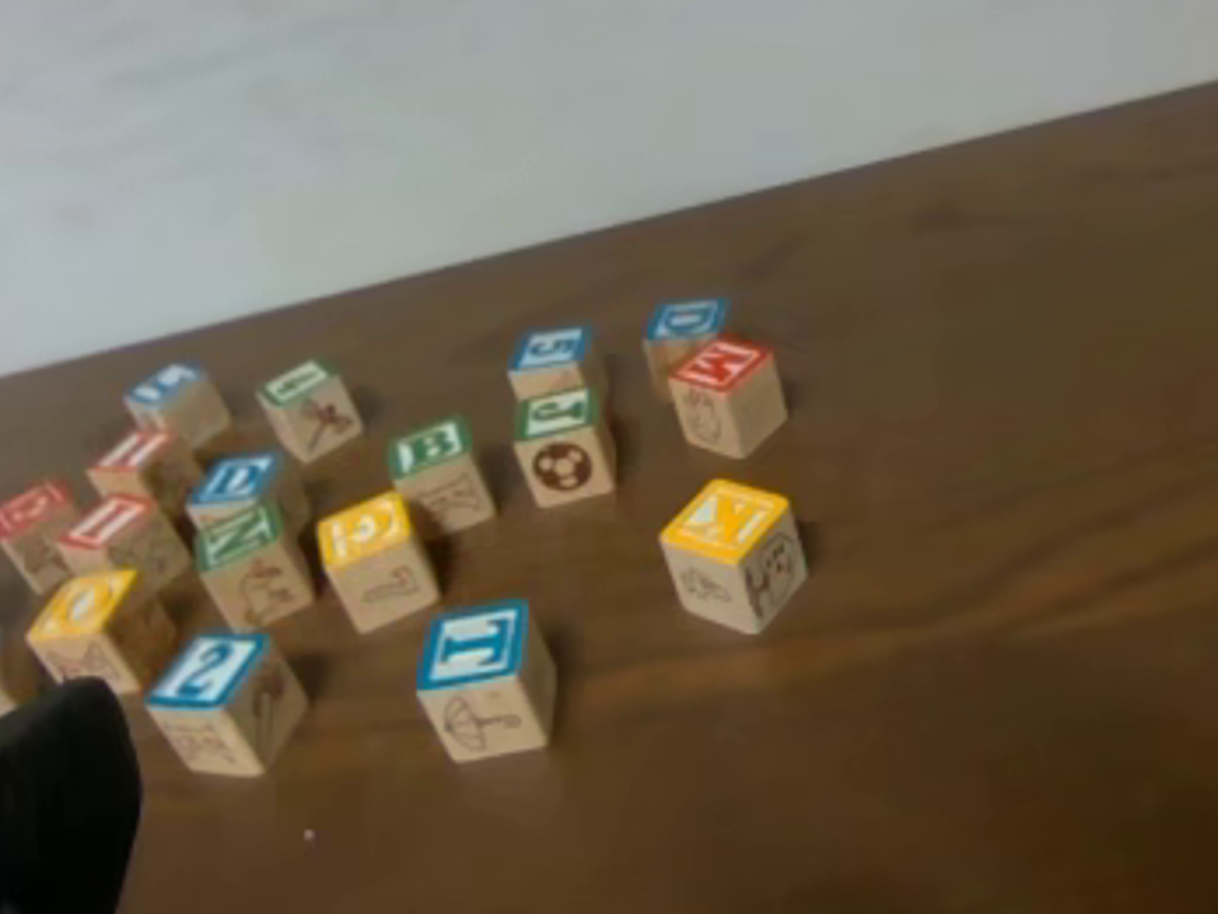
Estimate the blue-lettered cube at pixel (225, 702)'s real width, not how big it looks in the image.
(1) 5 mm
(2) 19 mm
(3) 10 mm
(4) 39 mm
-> (4)
